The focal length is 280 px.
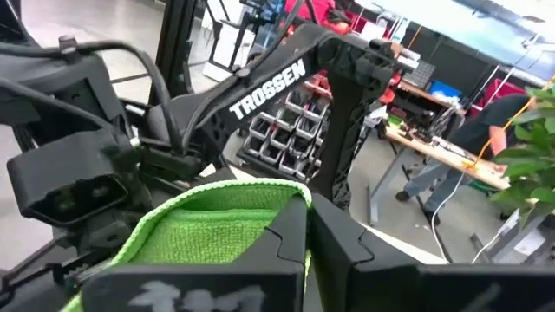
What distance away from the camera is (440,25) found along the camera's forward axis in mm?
3937

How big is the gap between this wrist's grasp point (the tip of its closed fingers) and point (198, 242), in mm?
49

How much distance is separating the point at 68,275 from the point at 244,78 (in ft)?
0.698

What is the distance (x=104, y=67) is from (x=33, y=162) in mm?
87

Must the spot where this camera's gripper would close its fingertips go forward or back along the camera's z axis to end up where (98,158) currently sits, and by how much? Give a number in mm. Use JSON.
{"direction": "forward", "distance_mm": 58}

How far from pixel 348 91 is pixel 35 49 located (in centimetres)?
32.4

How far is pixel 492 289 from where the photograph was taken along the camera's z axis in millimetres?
35

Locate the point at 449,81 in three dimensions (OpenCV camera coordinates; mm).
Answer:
(2463, -1105, 4020)

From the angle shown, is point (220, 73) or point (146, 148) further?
point (220, 73)

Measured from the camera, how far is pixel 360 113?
409mm

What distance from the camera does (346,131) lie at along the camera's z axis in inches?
16.86

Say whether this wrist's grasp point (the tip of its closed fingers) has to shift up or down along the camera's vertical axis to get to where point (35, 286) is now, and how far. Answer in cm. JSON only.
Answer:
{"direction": "down", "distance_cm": 5.6}

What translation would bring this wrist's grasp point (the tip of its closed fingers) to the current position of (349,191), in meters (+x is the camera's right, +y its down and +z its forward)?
(0.126, 0.048, 0.430)

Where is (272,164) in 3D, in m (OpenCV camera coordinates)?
(-0.050, 0.053, 2.258)

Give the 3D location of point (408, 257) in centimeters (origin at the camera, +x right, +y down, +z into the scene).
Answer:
(2.8, 2.2, 6.0)

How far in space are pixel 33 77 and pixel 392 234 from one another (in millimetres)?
2550

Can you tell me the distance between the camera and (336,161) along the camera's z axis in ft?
1.537

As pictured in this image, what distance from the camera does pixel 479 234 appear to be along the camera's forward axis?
2917 mm

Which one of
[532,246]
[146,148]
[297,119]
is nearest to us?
[146,148]

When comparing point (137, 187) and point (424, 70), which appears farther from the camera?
point (424, 70)

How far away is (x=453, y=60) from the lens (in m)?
3.938

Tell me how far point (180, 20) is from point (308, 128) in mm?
1761

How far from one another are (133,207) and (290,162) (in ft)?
6.638

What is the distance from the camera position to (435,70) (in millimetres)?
4029

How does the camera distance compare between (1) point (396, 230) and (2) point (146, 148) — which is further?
(1) point (396, 230)

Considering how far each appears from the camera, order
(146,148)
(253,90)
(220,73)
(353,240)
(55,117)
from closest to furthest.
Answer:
1. (353,240)
2. (55,117)
3. (146,148)
4. (253,90)
5. (220,73)

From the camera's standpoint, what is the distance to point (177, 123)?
0.840 feet
